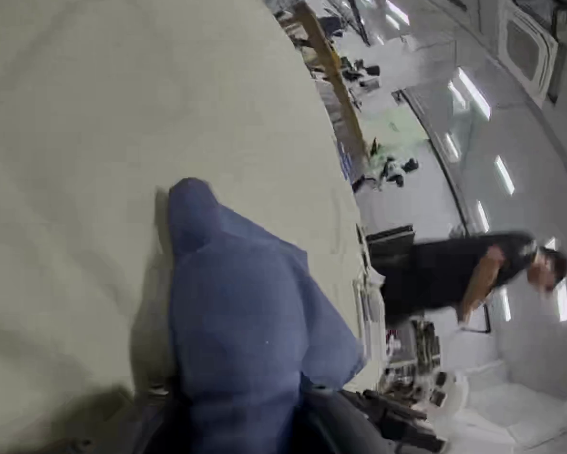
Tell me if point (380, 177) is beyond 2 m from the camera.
Yes
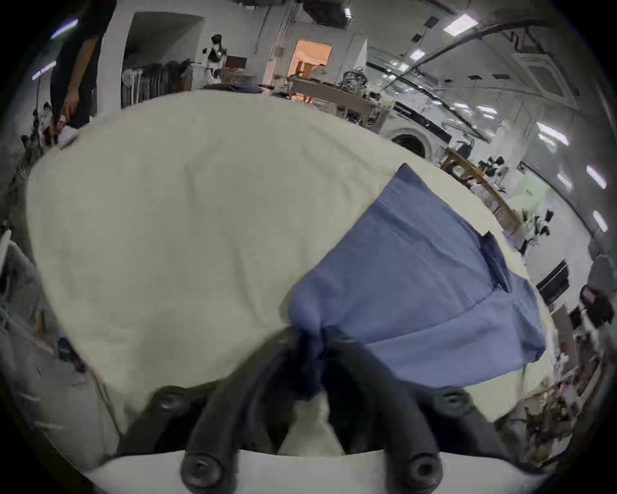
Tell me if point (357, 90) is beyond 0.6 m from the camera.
Yes
